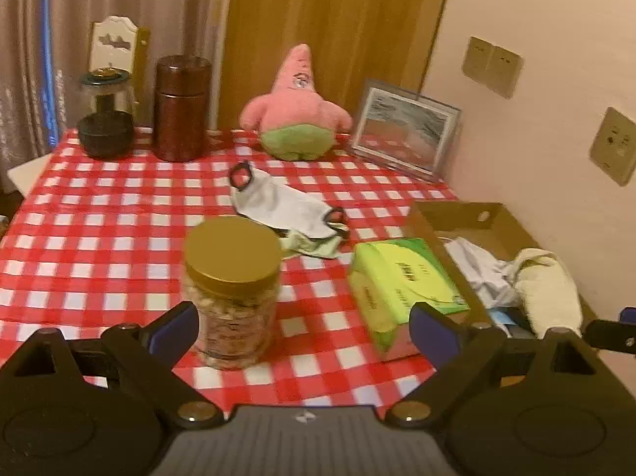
Please provide the camera-relative position of the white face mask as an (x, y, z) triple in cm, using the convention x forward, y left, z up.
(58.4, 7.2, 3.2)

x, y, z in cm of the gold-lidded jar relative to the camera (x forward, y left, z up)?
(32.0, 6.6, -3.3)

